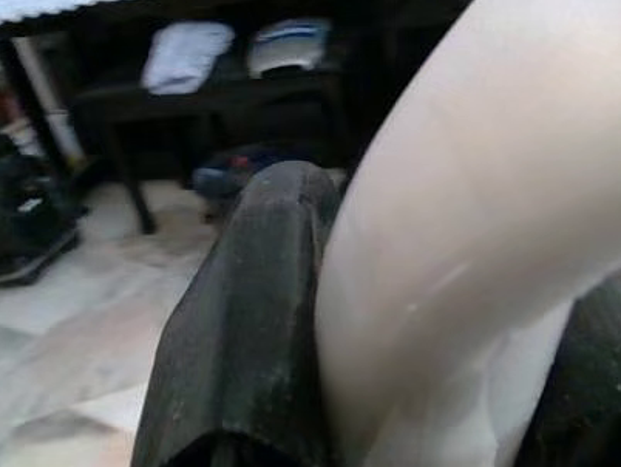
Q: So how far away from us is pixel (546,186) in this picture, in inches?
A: 2.6 inches
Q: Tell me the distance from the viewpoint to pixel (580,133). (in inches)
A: 2.5 inches
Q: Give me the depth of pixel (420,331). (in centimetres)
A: 7.4 centimetres
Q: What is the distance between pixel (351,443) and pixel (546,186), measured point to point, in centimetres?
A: 3.5 centimetres
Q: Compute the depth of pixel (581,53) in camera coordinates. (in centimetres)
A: 6.2 centimetres
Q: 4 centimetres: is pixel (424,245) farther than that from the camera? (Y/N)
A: Y
